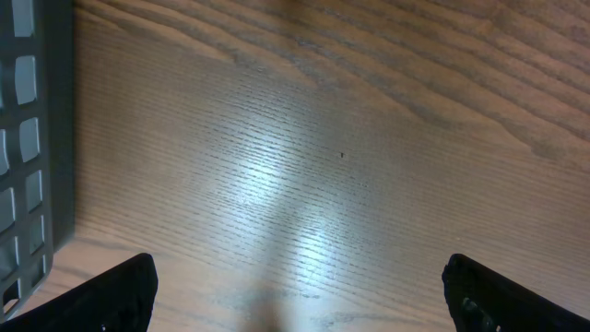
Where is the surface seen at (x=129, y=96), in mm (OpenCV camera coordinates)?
(-123, -52, 218)

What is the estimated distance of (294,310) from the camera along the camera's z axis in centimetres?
28.9

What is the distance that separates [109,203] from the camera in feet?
0.837

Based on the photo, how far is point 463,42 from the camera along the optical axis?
0.623ft

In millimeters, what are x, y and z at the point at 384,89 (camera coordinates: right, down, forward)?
(60, -52, 204)

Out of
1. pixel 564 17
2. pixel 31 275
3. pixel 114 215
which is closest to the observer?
pixel 564 17

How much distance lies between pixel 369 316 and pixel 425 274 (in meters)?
0.070

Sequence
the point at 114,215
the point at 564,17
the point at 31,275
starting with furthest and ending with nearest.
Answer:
the point at 114,215, the point at 31,275, the point at 564,17

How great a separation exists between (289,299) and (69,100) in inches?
9.58

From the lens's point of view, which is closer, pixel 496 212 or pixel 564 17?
pixel 564 17

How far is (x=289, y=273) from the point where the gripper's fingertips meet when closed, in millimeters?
187

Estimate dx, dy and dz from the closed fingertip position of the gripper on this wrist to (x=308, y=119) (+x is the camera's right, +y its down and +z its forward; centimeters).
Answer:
(0.9, -6.8, 12.0)

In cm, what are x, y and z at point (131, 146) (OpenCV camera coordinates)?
(-13.0, -1.6, 23.3)

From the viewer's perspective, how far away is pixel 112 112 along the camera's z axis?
0.224 metres

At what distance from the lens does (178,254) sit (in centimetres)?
27.2

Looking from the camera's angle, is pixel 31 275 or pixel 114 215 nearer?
pixel 31 275

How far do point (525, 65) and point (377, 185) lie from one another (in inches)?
4.90

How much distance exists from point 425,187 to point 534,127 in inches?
3.27

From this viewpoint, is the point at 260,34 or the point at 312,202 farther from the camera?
the point at 312,202

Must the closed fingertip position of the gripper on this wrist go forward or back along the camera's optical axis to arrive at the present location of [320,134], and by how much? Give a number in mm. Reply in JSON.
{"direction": "forward", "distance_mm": 124}

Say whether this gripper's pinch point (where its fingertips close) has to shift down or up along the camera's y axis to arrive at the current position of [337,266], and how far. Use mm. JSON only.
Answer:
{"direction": "down", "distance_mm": 54}

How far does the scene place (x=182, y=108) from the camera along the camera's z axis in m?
0.219

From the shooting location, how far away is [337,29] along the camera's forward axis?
0.192m

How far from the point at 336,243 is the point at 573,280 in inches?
8.06

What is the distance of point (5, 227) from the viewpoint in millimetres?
174

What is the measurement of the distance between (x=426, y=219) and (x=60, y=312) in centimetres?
23.5

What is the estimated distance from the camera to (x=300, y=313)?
290mm
